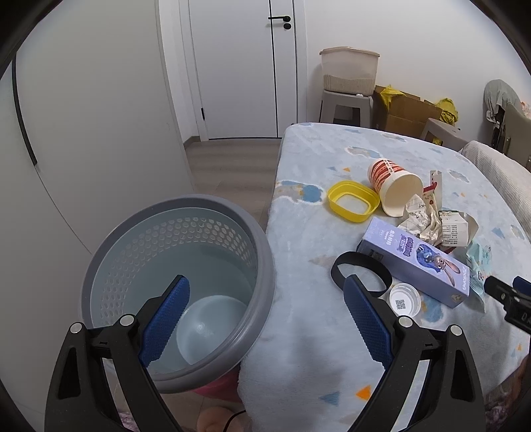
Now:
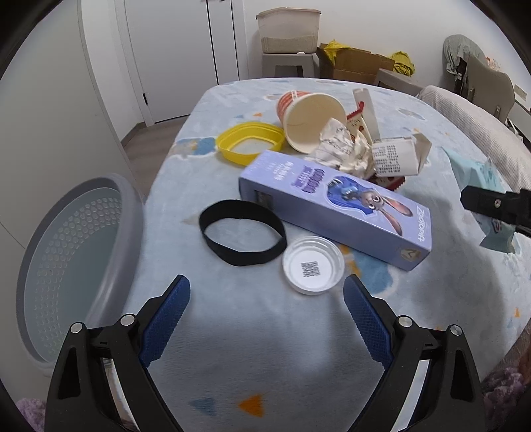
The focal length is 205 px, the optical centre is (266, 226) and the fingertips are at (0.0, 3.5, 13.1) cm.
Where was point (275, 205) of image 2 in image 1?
[383, 261]
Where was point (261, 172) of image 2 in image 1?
[377, 237]
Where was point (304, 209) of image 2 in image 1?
[402, 266]
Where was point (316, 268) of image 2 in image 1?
[403, 304]
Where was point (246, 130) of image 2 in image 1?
[345, 187]
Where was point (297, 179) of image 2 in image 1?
[399, 245]
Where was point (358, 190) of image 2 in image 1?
[432, 255]
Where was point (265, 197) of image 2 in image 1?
[378, 255]
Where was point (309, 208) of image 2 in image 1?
[405, 266]
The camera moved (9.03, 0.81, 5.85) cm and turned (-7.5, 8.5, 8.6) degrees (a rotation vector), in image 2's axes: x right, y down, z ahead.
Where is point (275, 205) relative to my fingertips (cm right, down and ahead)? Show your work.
In image 1: (383, 261)
Lens distortion: too large to triangulate
Depth by eye ≈ 15.0 cm
Right of the camera = (x - centre x) · depth / focal length = (275 - 266) · 15.0 / 205 = 0.7 cm
Down from the camera = (y - centre y) · depth / focal length = (205 - 226) · 15.0 / 205 = -1.5 cm
Offset = (right, down, depth) - fingertips = (0.7, -1.5, 15.0) - (0.0, 3.5, 13.1) = (0.7, -5.0, 1.9) cm
Would the fingertips close on that exact spot? no
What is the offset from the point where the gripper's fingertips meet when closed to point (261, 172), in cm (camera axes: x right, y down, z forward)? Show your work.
In image 1: (377, 237)
Lens distortion: too large to triangulate
Depth by eye ≈ 15.0 cm
Right of the camera ≈ -0.4 cm
Down from the camera ≈ -4.1 cm
Offset = (right, down, depth) - fingertips = (-0.4, -4.1, 15.0) - (0.0, 3.5, 13.1) = (-0.4, -7.6, 1.9) cm
Would the fingertips close on that exact spot? no
